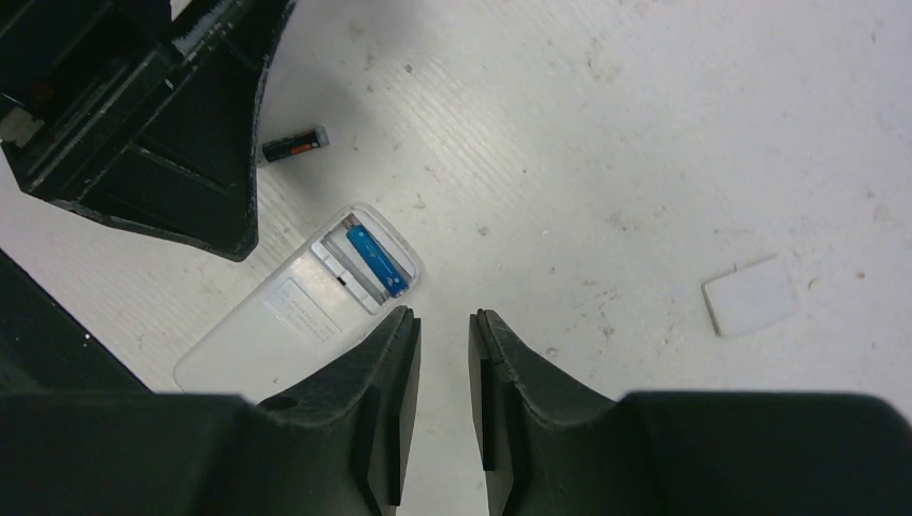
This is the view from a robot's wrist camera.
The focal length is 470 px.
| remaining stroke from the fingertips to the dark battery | 11.2 centimeters |
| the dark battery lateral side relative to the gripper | left |
